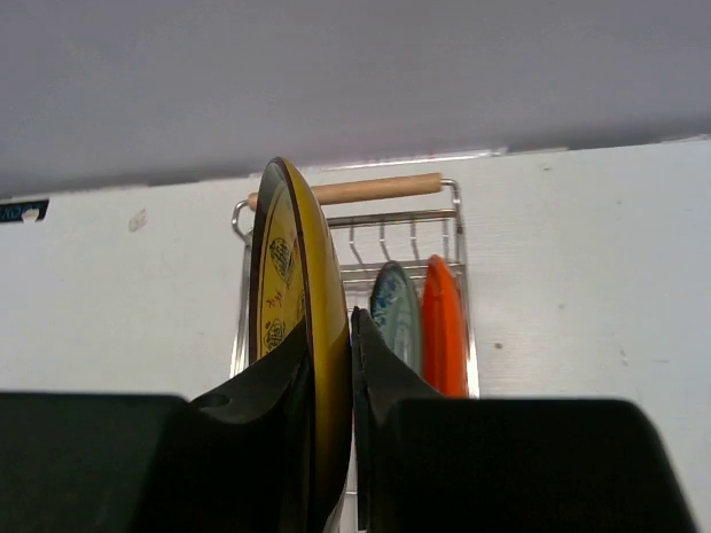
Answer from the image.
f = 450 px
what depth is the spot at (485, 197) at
0.50 m

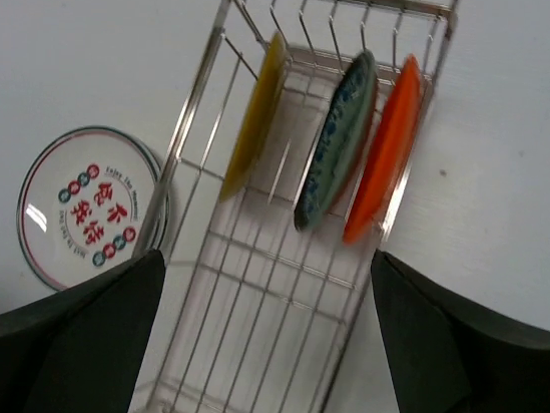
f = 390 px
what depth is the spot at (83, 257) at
0.47 m

